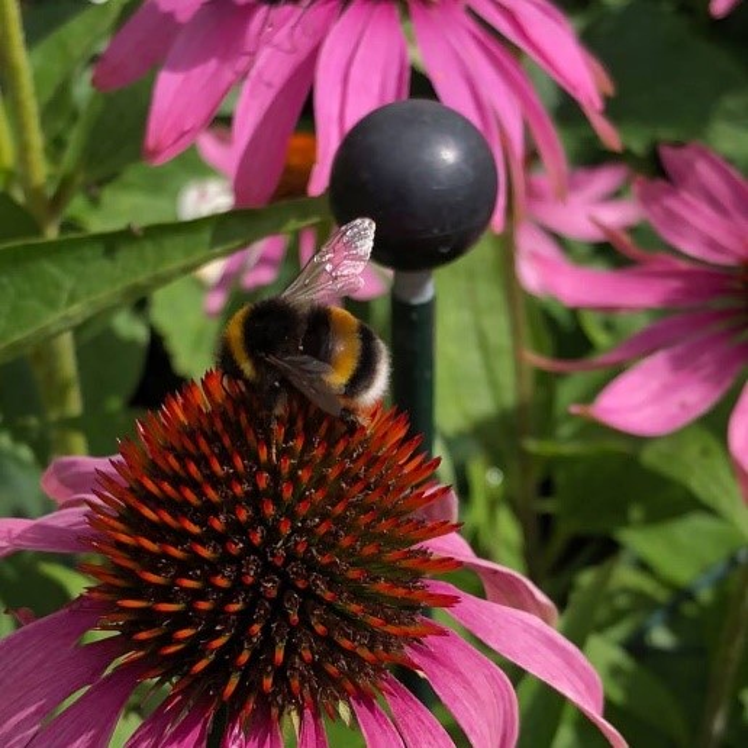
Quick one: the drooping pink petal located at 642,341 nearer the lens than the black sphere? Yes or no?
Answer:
no
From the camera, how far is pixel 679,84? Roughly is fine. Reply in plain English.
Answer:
In this image, the depth of pixel 679,84 is roughly 388 mm.
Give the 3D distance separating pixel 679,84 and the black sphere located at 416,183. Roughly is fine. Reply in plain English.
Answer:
The black sphere located at 416,183 lies at a distance from pixel 679,84 of about 202 mm.
